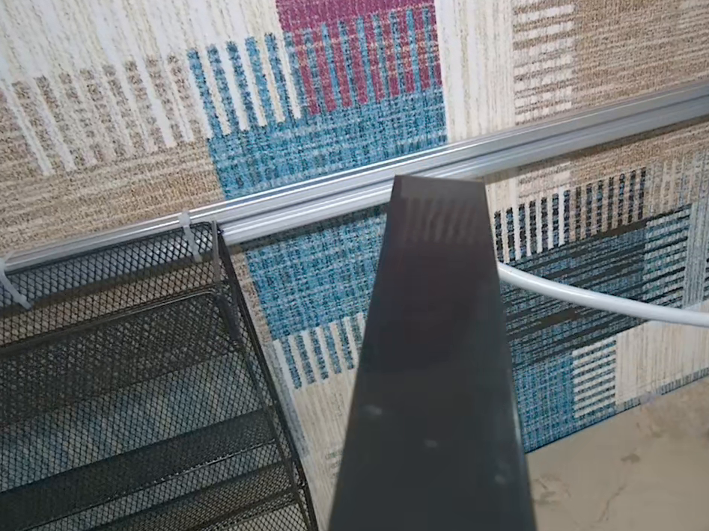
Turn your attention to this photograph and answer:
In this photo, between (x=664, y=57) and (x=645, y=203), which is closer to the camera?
(x=664, y=57)

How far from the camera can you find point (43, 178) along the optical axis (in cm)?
38.8

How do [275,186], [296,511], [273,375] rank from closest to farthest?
[275,186]
[273,375]
[296,511]

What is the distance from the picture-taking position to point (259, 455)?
50.2 centimetres

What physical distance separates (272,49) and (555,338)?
431 mm

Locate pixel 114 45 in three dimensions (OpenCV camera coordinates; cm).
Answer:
(-15.3, -13.2, 37.8)

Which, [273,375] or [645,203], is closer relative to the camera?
[273,375]

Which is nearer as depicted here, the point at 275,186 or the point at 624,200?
the point at 275,186

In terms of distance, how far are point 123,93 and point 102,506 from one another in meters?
0.33

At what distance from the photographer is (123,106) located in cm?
39.0

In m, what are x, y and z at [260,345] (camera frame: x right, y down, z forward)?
(-0.083, 0.072, 0.480)

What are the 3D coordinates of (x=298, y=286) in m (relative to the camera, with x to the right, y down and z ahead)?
(-0.048, 0.022, 0.478)

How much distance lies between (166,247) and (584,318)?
47.6 cm

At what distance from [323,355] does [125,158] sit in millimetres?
229

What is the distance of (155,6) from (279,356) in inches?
10.77

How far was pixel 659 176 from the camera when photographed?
557 millimetres

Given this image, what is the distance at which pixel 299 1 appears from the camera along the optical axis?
0.41 metres

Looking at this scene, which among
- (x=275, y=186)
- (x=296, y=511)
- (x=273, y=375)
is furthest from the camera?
(x=296, y=511)

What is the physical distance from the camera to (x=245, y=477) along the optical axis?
1.638 ft

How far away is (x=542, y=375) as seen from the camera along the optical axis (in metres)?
0.60

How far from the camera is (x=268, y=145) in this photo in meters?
0.43

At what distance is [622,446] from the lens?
0.58 metres

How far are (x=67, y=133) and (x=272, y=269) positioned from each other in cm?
16.9
